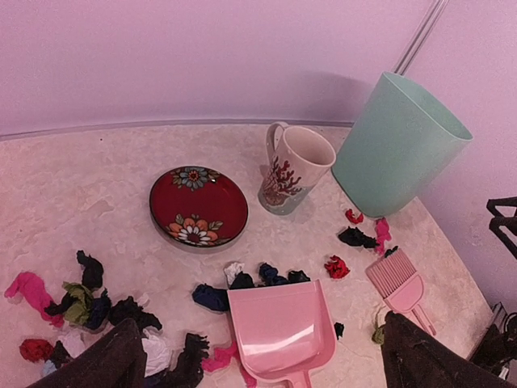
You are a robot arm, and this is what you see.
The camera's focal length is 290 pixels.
> Measuring the beige cup at <305, 145>'s sideways offset from the gripper along the camera's left-to-right axis, is it positive or negative?
Positive
> In pixel coordinates where y counts downward from the top row, which of the pink plastic dustpan at <283, 322> or the beige cup at <305, 145> has the smaller y value?
The beige cup
